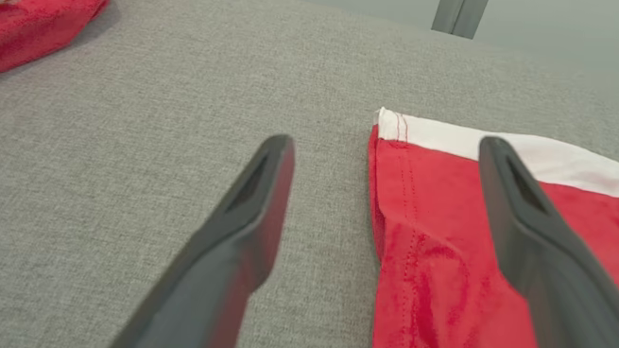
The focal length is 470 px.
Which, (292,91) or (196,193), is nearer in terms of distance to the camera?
(196,193)

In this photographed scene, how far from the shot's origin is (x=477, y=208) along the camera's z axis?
221mm

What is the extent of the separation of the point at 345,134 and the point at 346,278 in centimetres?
9.6

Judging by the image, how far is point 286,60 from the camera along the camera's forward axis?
0.33 metres

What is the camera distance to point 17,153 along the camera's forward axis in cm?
23.6

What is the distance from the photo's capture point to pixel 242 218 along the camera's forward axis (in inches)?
3.30

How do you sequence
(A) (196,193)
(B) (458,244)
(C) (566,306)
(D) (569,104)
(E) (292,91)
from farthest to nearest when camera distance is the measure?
1. (D) (569,104)
2. (E) (292,91)
3. (A) (196,193)
4. (B) (458,244)
5. (C) (566,306)

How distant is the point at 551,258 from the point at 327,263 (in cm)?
14.7

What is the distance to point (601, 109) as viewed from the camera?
35.3cm

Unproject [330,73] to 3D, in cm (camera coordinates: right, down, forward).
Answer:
(1.5, -7.2, 32.4)

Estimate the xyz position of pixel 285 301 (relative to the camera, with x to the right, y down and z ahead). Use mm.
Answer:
(-9, 52, 199)

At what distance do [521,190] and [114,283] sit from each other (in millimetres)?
166

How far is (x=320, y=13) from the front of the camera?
16.27 inches

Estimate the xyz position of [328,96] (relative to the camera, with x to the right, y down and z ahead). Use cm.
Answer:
(1.3, -5.1, 30.2)

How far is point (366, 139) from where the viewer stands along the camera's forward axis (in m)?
0.28

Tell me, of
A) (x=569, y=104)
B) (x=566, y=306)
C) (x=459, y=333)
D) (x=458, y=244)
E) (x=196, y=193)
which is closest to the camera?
(x=566, y=306)

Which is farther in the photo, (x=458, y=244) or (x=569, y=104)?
(x=569, y=104)

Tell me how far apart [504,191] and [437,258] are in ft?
0.38

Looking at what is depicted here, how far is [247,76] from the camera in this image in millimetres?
306

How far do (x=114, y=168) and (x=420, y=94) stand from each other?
200mm

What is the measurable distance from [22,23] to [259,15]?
0.17 m

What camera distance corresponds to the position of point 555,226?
0.08m

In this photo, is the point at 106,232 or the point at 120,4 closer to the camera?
the point at 106,232
